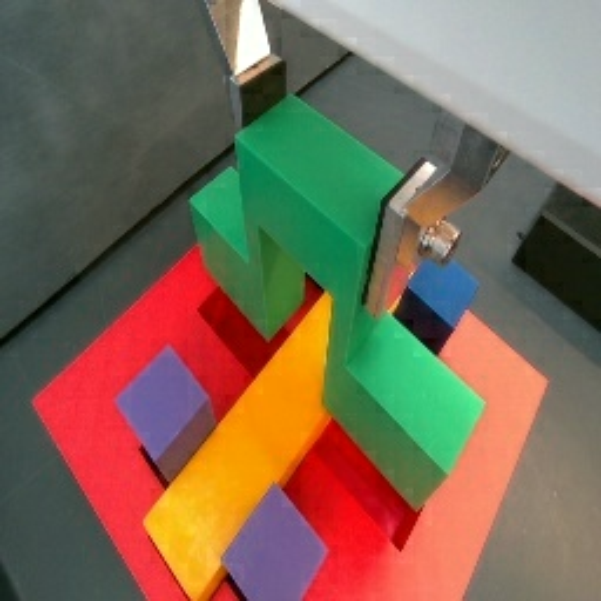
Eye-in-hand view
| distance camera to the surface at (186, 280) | 26 cm. |
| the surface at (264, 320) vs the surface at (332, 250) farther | The surface at (264, 320). |
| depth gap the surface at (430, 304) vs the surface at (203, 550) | 3 cm. |
